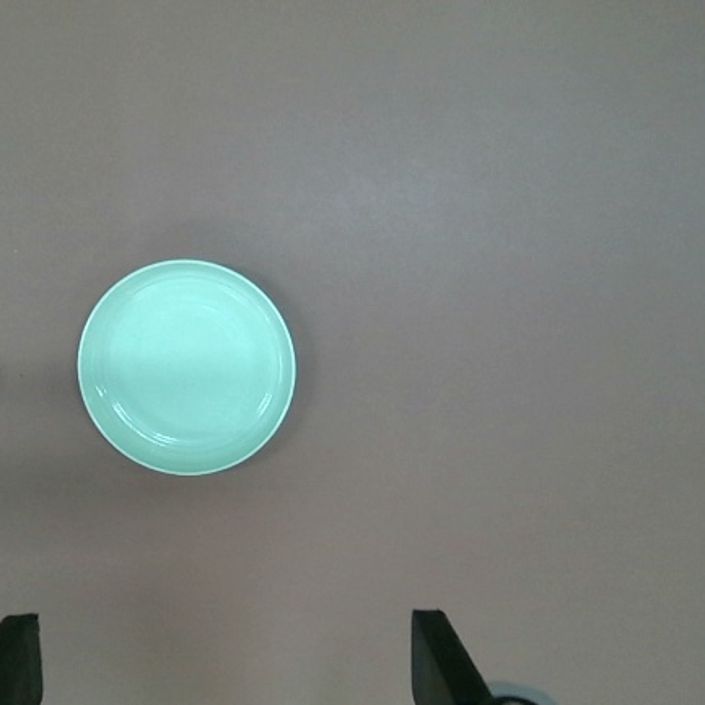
Which direction along each gripper axis, and how far, to get the fingertips on the plate at (186, 365) in meters?
=> 0.061 m left, 0.036 m up, 0.438 m forward
